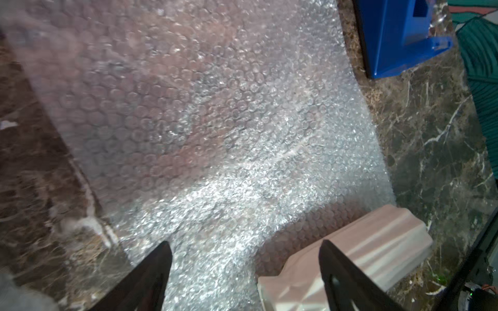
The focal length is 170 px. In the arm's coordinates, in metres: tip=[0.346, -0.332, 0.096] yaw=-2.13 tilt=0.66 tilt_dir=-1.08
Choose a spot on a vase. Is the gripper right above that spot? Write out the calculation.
Vase: pixel (377, 250)
Going straight down, the gripper lands at: (216, 215)
Offset right in the picture ≈ 0.148 m
Offset up in the picture ≈ -0.033 m
Picture right, in the arm's axes = (cos(yaw), sin(yaw)) = (cos(-2.13), sin(-2.13)) = (-0.531, -0.848)
Picture up, in the arm's axes = (-sin(yaw), cos(yaw)) = (0.848, -0.531)
Move = offset right × picture right + offset up × picture up = 0.148 × (-0.531, -0.848) + (-0.033) × (0.848, -0.531) = (-0.107, -0.108) m
Goal = tip + move = (0.346, -0.332) + (-0.107, -0.108) = (0.239, -0.440) m
Length of the move = √((-0.107)² + (-0.108)²) = 0.152 m
Lined up (within 0.02 m)? 0.152 ≥ 0.02, so no
